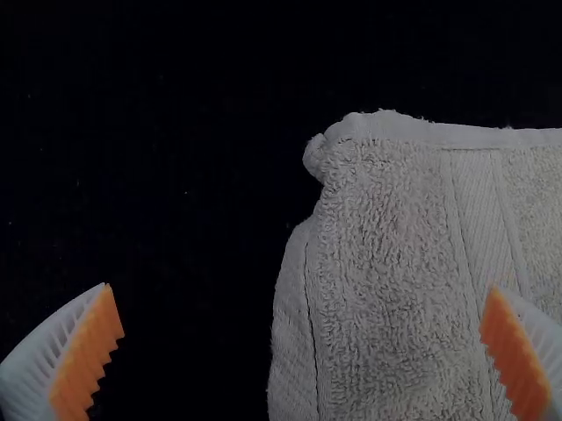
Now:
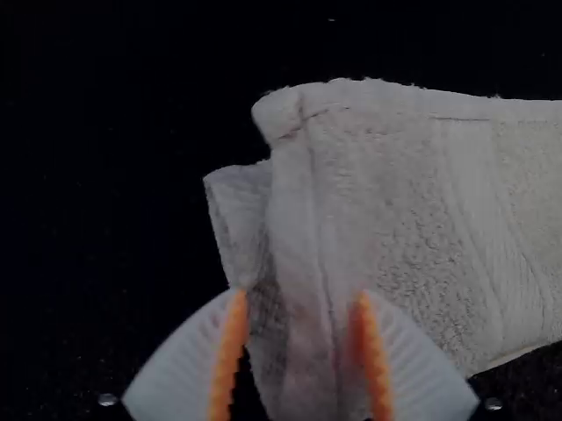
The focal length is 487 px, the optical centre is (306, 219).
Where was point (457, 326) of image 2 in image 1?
out of view
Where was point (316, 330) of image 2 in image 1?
out of view
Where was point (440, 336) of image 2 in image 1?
out of view
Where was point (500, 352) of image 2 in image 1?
out of view
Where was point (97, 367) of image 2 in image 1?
out of view
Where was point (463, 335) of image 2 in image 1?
out of view
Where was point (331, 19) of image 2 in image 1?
out of view
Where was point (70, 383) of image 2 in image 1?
out of view
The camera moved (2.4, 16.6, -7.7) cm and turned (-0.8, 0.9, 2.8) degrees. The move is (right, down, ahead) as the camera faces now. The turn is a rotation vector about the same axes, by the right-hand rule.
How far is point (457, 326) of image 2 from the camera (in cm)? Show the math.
Same point in image 1: out of view, so can't triangulate
Depth by eye ~ 14.3 cm
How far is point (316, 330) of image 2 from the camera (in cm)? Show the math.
Same point in image 1: out of view, so can't triangulate
Depth by eye ~ 12.6 cm
